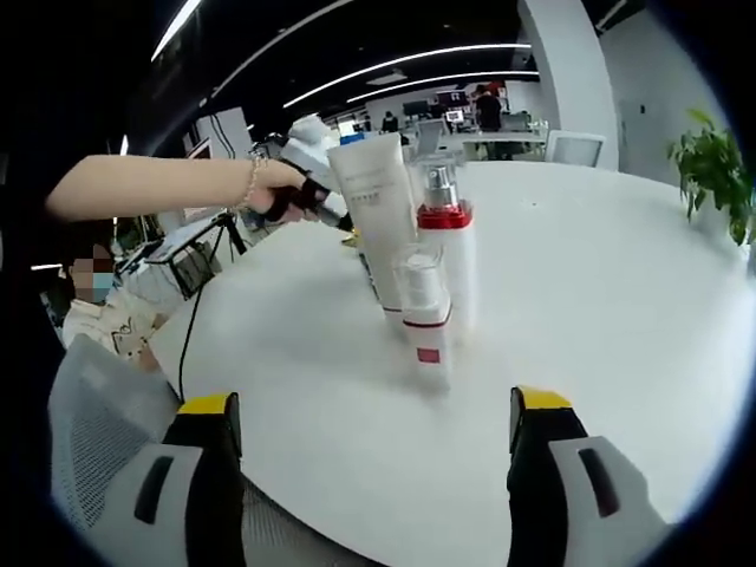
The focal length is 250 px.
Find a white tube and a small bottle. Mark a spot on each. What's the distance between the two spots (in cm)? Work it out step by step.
White tube: pixel (369, 165), depth ≈ 17.2 cm
Small bottle: pixel (418, 262), depth ≈ 13.1 cm
Difference in the image plane ≈ 8.2 cm
Depth difference = 17.2 - 13.1 = 4.1 cm
Straight-line distance = sqrt(difference in the image plane^2 + depth difference^2) = sqrt(8.2^2 + 4.1^2) = 9.2 cm
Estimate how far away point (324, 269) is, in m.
0.42
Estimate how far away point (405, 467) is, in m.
0.14
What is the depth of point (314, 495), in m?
0.14
